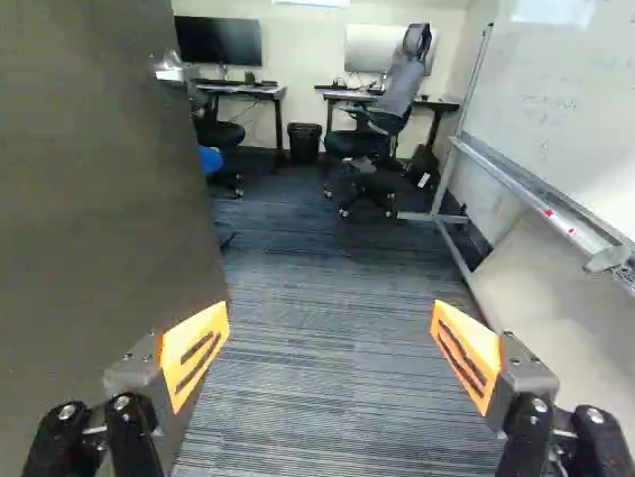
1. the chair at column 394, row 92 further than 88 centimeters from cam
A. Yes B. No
A. Yes
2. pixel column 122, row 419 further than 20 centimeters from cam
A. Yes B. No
B. No
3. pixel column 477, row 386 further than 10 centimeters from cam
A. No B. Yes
B. Yes
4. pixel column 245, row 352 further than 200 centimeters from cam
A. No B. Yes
A. No
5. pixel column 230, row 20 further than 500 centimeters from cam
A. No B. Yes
A. No
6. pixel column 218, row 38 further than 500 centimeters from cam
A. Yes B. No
B. No
